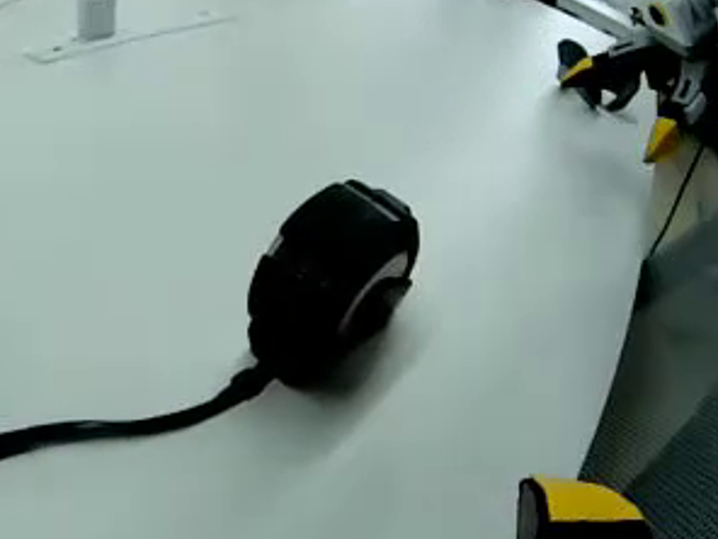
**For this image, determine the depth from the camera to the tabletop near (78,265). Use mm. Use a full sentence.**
The distance between the lens and the tabletop near (78,265) is 257 mm.

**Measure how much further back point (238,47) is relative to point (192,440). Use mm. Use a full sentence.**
Seen from the camera, point (238,47) lies further off than point (192,440) by about 351 mm.

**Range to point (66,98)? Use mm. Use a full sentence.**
From the viewpoint of this photo, point (66,98) is 387 mm away.

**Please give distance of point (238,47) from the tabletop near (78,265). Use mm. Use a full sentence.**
The distance of point (238,47) from the tabletop near (78,265) is about 401 mm.

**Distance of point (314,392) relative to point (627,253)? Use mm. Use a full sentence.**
The segment joining point (627,253) and point (314,392) has a length of 351 mm.

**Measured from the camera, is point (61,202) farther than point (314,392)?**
yes

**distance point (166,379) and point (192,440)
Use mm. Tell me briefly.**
Straight-line distance, point (166,379) to point (192,440): 35 mm.

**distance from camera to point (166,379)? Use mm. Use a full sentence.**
The camera sees point (166,379) at a depth of 225 mm.

